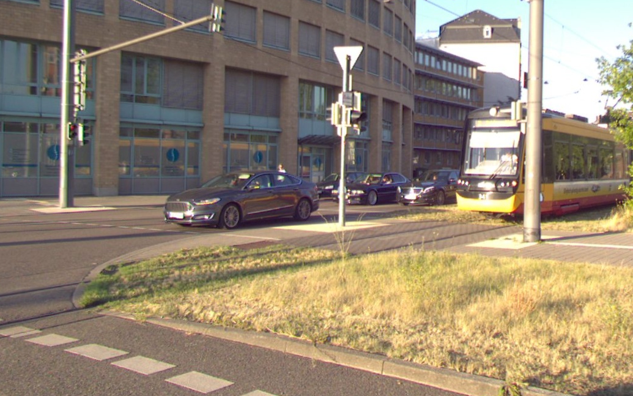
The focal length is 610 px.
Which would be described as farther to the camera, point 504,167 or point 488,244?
point 504,167

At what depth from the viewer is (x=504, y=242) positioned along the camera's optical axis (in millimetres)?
11656

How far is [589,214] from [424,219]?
7.01 meters

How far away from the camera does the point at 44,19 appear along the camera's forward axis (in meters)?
28.4

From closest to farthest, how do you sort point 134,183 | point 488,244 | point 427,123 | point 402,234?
point 488,244 → point 402,234 → point 134,183 → point 427,123

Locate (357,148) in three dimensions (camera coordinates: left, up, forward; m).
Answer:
(-3.24, 3.76, 47.53)

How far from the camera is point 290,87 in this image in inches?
1468

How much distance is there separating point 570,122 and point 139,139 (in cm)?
2132

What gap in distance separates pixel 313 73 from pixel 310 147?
15.0ft

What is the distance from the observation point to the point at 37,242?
1234cm

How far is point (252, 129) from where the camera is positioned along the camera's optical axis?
36.2 metres

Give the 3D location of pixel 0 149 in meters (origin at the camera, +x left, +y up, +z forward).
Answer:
(13.47, 2.09, 28.57)

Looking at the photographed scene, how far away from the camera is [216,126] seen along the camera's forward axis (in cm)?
3359

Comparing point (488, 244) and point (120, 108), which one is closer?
point (488, 244)

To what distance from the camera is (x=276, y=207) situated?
16824 mm

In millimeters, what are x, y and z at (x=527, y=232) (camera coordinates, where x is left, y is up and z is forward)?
(-4916, -815, 13809)

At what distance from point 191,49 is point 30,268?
25.0 meters

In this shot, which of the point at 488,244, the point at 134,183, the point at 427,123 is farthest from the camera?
the point at 427,123

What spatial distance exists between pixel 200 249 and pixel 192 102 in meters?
23.7

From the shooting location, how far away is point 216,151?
3367 cm

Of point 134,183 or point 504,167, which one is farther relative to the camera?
point 134,183

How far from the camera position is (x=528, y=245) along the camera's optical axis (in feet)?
35.9

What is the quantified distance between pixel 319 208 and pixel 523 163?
617 cm
